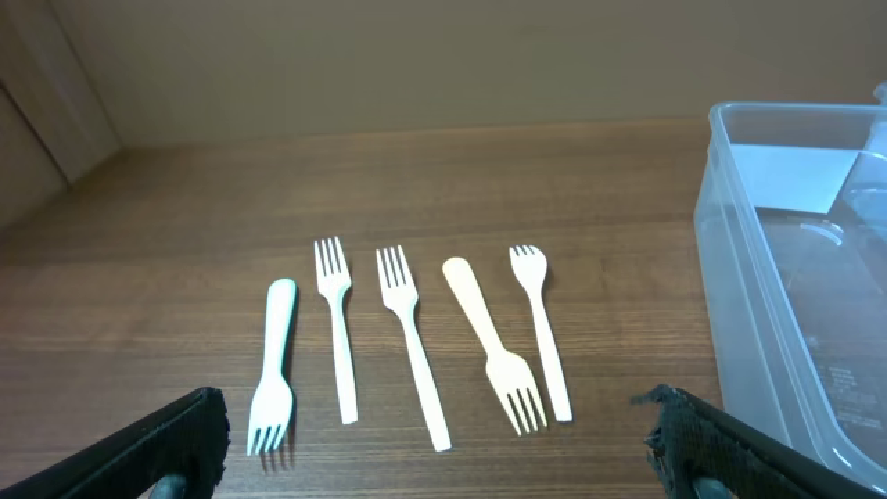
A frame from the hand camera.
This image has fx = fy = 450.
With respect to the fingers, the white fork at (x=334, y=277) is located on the left.
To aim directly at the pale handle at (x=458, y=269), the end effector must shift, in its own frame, down.
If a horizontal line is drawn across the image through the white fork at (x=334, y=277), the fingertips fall below it.
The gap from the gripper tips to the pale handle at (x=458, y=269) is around 276 millimeters.
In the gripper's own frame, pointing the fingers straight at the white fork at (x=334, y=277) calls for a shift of 92 millimeters left and 113 millimeters down.
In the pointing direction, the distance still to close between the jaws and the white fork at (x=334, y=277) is 256 millimeters.
